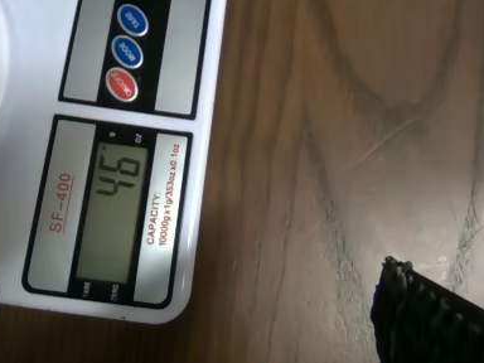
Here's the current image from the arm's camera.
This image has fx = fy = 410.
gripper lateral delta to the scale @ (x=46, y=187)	left by 5.4 cm
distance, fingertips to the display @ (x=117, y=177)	7.3 cm
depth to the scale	15.8 cm
